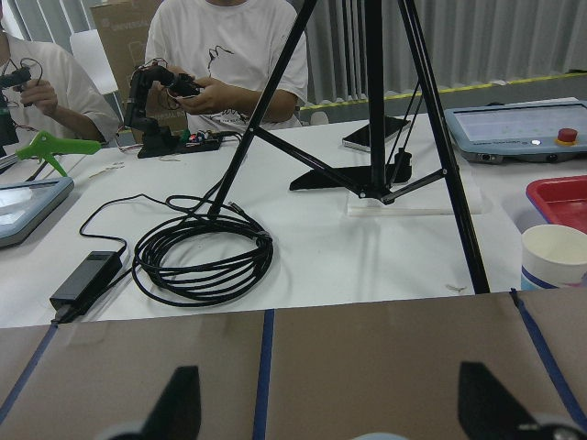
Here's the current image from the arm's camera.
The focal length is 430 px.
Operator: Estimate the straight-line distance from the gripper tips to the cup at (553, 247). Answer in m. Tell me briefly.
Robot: Distance is 0.403 metres.
